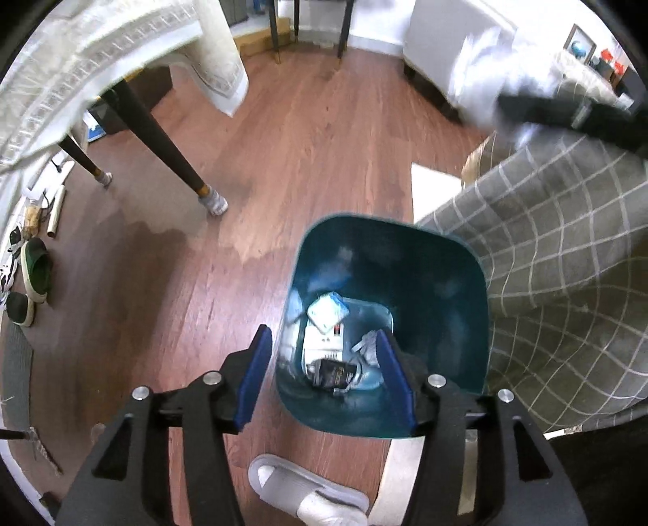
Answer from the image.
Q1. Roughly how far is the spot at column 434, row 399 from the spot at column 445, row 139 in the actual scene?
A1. 97.9 cm

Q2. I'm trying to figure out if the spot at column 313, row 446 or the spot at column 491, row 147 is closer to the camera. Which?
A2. the spot at column 491, row 147

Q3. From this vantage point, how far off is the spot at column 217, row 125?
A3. 71.1 cm

